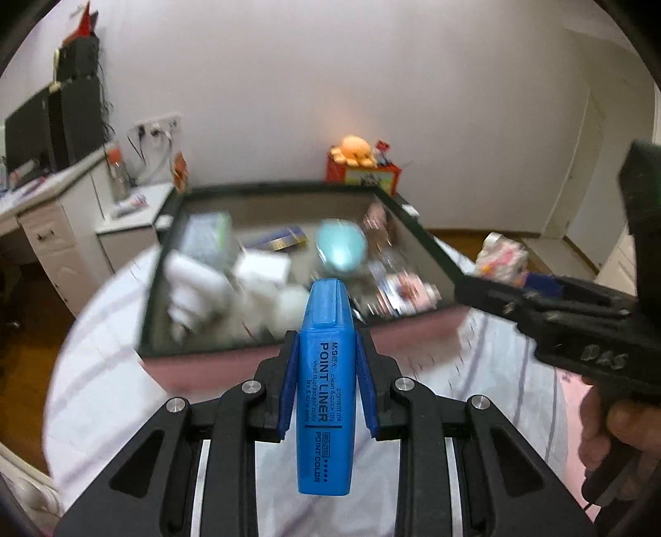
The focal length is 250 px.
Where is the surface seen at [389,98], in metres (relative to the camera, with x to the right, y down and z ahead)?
(0.343, -0.909, 1.077)

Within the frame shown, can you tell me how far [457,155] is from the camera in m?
1.388

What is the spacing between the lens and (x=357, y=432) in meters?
0.161

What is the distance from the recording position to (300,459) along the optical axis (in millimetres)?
86

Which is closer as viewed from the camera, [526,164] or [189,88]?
[189,88]

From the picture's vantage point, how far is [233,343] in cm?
14.7

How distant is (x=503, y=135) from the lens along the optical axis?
132.7 cm

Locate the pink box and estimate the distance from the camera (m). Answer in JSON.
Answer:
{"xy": [220, 370], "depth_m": 0.158}

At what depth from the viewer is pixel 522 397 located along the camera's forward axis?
17.7 cm

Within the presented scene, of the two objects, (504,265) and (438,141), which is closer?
(504,265)

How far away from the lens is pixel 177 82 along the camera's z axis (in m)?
0.762

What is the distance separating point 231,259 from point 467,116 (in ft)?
5.522

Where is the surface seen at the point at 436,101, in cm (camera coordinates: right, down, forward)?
(64.5, -98.0, 112.0)

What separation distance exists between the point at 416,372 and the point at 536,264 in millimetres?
2520

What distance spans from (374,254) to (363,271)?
0.030m

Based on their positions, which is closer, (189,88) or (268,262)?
(268,262)

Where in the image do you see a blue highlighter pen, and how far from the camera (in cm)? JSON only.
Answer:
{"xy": [326, 397], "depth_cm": 9.6}

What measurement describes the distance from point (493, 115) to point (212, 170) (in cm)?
180.7

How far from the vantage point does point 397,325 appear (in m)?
0.184
